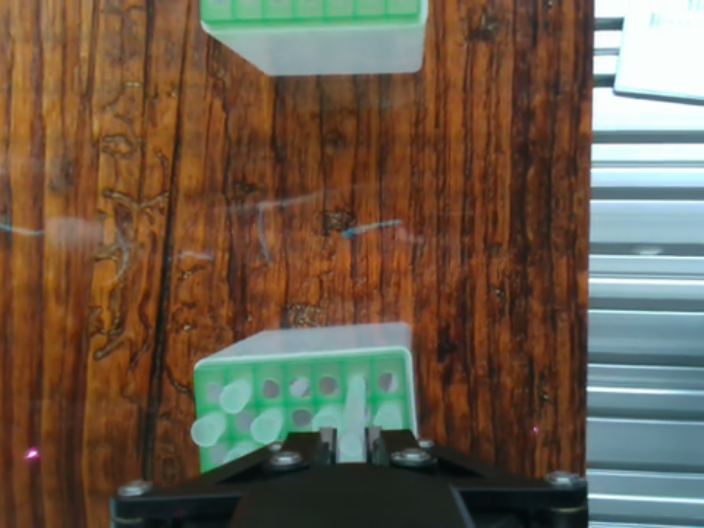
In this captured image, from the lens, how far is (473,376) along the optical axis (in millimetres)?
495

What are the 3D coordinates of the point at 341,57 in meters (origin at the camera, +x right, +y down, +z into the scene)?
(-0.007, -0.136, 0.438)

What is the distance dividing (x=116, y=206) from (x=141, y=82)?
0.097 meters

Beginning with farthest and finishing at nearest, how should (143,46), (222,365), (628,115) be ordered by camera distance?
(143,46)
(628,115)
(222,365)

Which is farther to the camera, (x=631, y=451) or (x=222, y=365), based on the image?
(x=631, y=451)

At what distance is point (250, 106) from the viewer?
50.4 centimetres

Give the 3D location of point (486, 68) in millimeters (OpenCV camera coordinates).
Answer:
(98, -143, 481)

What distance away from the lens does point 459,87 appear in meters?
0.484

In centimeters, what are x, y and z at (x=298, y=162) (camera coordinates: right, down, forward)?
(-4.1, -7.7, 50.2)

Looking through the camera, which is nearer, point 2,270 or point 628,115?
point 628,115

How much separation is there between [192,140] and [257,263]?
0.107m

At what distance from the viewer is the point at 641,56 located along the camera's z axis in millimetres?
466

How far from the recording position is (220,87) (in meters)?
0.505

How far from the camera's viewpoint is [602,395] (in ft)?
1.594

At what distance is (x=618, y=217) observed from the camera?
1.565 ft

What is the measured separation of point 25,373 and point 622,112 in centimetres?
49.9

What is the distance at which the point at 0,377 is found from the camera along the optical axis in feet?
1.773

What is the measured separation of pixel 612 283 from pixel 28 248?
0.449 metres

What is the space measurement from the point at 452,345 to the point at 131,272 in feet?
0.837

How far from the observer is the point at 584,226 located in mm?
479

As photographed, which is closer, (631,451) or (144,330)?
(631,451)

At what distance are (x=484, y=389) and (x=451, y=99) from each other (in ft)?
0.711

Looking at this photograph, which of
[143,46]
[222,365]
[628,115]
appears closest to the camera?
[222,365]
